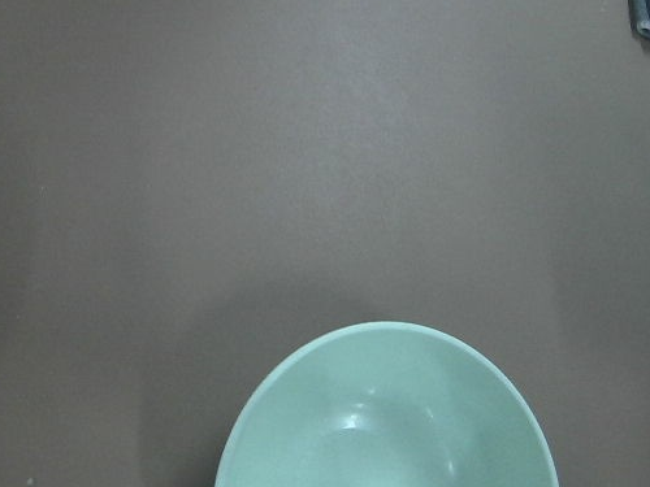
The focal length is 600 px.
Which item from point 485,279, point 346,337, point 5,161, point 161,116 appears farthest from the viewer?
point 485,279

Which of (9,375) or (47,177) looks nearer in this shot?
(9,375)

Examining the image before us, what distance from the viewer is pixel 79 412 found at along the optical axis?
248mm

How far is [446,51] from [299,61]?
0.309 ft

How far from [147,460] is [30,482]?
0.146 feet

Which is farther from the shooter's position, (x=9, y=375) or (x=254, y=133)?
(x=254, y=133)

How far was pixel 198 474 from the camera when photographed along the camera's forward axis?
254 mm

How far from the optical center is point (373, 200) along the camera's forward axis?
31.8 centimetres

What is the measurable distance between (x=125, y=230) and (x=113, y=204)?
0.045 feet

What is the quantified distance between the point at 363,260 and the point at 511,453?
0.11 metres

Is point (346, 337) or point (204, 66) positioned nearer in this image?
point (346, 337)

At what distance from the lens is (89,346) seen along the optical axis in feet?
0.84

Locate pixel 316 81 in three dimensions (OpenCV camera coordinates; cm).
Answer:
(-0.5, -8.9, 32.9)

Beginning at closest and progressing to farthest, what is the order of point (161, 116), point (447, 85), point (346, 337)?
point (346, 337) → point (161, 116) → point (447, 85)

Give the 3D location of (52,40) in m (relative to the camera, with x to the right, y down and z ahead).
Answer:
(-0.133, -0.099, 0.292)

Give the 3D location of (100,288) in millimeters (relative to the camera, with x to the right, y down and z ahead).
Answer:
(-98, 20, 265)

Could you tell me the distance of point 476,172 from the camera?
343 millimetres

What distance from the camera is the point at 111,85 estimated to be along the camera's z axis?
0.964 feet

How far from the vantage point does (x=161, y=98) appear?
0.30 meters

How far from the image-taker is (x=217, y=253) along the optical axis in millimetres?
285

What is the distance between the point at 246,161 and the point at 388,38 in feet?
0.40

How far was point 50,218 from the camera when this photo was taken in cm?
26.7

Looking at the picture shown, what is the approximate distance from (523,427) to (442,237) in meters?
0.11
